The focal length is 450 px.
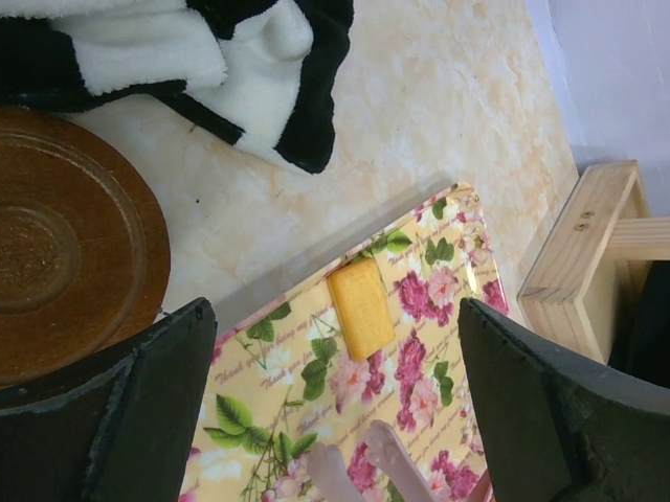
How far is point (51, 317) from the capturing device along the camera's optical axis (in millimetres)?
168

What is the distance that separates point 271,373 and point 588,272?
31.5 centimetres

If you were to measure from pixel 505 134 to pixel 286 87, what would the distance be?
26.8cm

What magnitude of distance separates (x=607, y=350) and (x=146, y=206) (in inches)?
23.05

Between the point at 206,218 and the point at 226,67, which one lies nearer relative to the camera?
the point at 226,67

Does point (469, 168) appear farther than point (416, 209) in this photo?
Yes

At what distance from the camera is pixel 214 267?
22.1 cm

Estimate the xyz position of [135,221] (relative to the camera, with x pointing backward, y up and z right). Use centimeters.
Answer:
(-18.7, 1.2, -8.3)

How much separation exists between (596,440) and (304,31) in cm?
22.0

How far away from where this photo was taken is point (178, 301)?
20.9 centimetres

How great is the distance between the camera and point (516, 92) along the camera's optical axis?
0.431 meters

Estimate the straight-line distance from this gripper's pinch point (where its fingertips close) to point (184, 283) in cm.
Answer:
9.4

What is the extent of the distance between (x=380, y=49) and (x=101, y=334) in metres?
0.245

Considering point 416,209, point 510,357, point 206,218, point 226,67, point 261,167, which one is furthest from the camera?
point 416,209

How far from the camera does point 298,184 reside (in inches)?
10.11

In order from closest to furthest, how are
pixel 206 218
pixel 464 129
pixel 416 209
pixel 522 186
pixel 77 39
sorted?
pixel 77 39, pixel 206 218, pixel 416 209, pixel 464 129, pixel 522 186

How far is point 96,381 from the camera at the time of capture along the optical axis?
8.2 cm

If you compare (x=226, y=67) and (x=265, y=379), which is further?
(x=265, y=379)

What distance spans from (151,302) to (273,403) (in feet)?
0.286

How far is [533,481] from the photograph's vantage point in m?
0.093

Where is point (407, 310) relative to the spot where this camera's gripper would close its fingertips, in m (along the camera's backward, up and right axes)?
(-0.159, -0.021, 0.049)

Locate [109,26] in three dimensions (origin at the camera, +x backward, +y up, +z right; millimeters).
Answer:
(-163, 82, -82)

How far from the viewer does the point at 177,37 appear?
0.571 feet

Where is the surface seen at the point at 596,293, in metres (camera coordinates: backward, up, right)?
(-0.545, -0.051, 0.317)

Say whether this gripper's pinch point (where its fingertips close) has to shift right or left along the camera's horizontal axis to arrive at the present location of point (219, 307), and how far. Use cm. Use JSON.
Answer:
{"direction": "left", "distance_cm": 5.7}

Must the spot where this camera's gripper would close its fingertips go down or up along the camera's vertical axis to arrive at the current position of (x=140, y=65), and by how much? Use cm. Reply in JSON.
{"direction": "up", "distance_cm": 8.7}

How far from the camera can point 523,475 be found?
98 millimetres
